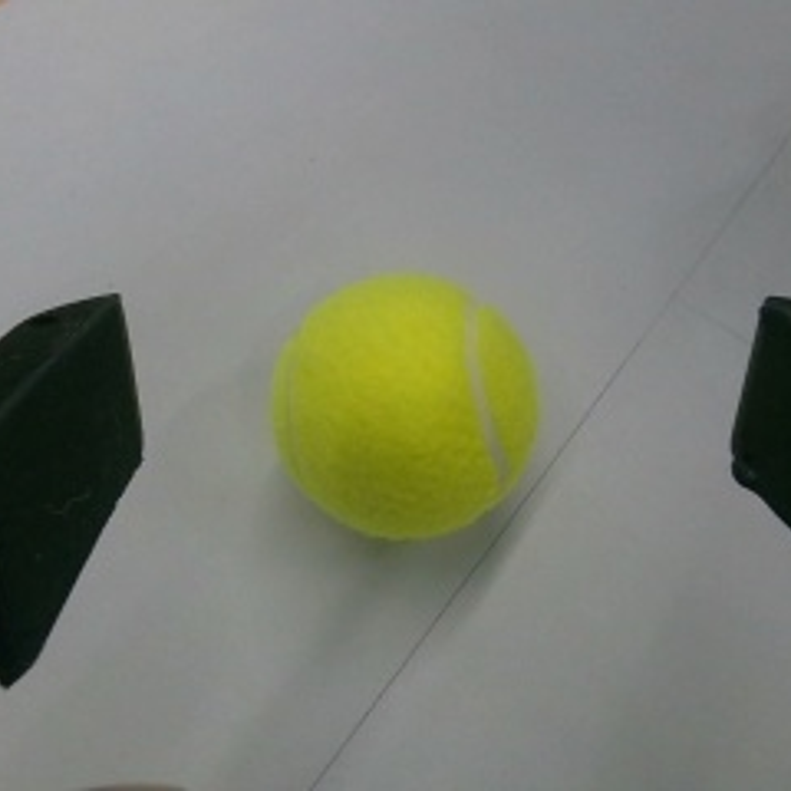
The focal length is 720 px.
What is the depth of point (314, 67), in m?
0.302
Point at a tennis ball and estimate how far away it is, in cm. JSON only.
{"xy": [403, 387], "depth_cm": 15.4}
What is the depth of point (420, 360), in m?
0.155
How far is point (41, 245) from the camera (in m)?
0.241
